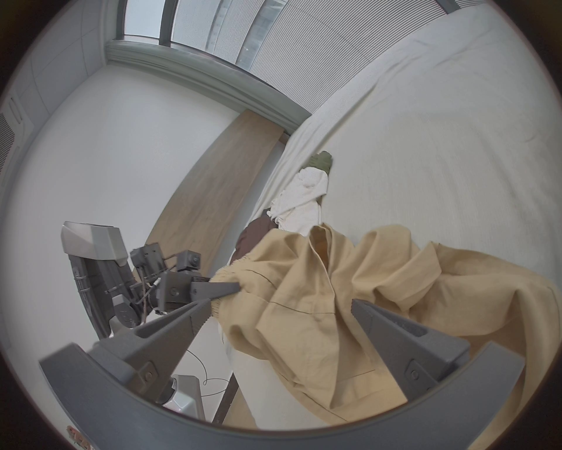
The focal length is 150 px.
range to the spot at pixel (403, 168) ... 174 millimetres.
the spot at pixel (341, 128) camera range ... 414 millimetres.
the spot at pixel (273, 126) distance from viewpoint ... 1156 millimetres.
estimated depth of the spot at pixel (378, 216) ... 186 millimetres.
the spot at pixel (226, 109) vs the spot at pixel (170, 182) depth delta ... 293 millimetres.
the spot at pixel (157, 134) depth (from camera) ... 800 millimetres.
